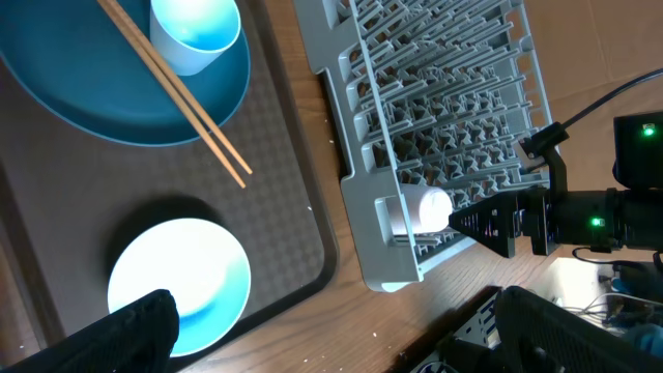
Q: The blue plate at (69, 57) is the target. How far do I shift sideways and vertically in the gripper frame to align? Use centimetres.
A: left 24.2 cm; up 4.4 cm
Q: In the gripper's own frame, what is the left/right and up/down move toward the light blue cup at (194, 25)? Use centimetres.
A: left 14.4 cm; up 7.0 cm
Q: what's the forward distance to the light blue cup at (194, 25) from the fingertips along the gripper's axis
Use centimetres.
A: 31.1 cm
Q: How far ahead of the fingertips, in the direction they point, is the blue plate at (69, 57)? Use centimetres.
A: 25.5 cm
